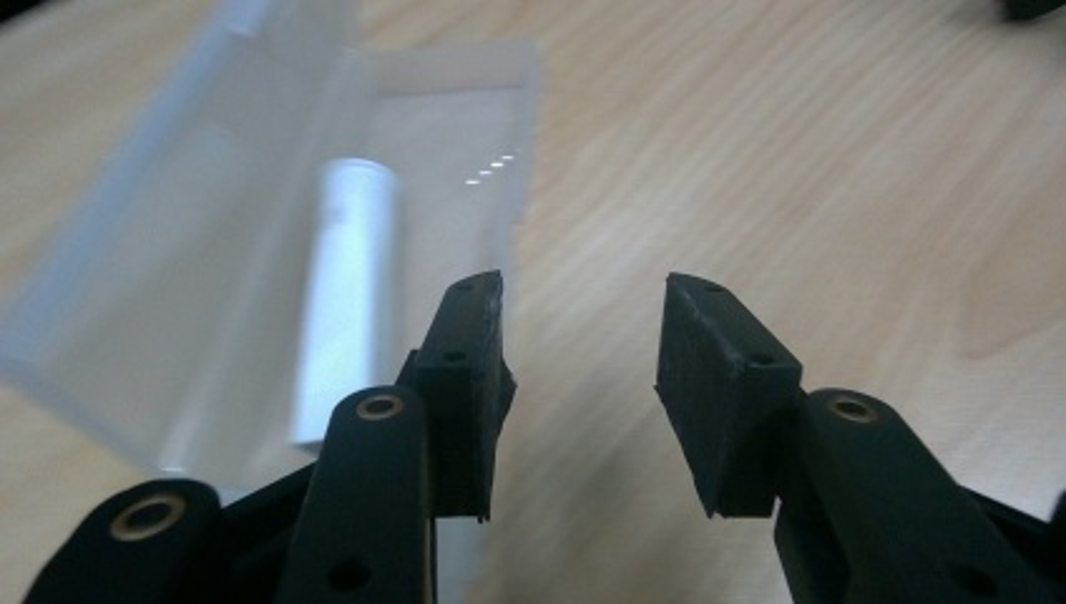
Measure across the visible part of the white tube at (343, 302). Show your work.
Physical size: about 2.5 cm
Opposite edges: (307, 298), (392, 309)
Size in the image = sqrt((392 - 307)^2 + (309 - 298)^2) = 86 px
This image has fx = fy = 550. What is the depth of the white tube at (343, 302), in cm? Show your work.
Depth = focal length * physical size / size in the image = 550 * 2.5 / 86 = 16.0 cm
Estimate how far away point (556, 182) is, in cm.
19.0
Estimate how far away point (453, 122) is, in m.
0.215
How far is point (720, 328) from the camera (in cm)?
8.3
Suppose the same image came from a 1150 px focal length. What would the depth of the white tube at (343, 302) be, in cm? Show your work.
Depth = focal length * physical size / size in the image = 1150 * 2.5 / 86 = 33.4 cm
